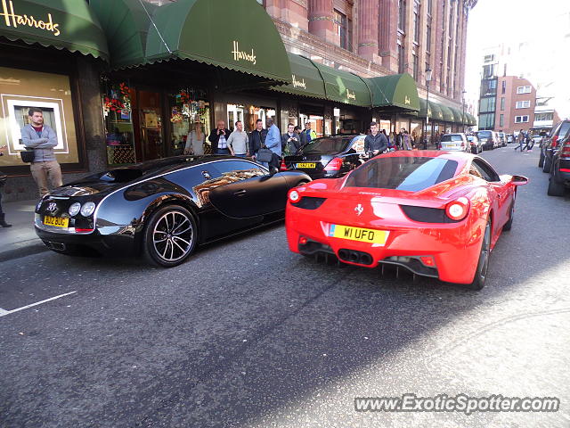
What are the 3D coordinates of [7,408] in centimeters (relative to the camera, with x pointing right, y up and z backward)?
(-147, -103, -194)

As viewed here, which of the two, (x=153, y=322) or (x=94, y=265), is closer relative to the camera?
(x=153, y=322)

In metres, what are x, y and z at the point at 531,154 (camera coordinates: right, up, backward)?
(17.95, 4.32, -26.77)

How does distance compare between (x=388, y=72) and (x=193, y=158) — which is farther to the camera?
(x=388, y=72)

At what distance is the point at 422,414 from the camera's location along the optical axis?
6.08 feet

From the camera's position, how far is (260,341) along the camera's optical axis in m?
2.55

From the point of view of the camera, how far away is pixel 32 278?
13.0 ft

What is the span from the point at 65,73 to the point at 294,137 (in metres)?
6.31

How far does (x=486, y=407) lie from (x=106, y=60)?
8.86 m

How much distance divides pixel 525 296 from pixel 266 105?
13.4m

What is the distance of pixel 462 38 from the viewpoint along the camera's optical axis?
5122cm

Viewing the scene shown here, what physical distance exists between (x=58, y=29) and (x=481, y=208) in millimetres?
7681

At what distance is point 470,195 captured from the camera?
123 inches

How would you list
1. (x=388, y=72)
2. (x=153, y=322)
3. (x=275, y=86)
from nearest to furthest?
1. (x=153, y=322)
2. (x=275, y=86)
3. (x=388, y=72)

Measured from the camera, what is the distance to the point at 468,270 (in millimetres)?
2982

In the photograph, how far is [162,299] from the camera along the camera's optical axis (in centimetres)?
332

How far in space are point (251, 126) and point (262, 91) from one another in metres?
1.40

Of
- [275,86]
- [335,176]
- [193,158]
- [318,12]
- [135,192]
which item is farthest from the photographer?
[318,12]

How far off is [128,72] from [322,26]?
12.2m

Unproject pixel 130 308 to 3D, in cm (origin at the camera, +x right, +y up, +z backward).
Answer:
(-132, -81, -314)

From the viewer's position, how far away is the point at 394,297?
3217 mm

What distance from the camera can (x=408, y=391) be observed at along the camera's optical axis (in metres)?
2.02

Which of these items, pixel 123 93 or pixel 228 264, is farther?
pixel 123 93
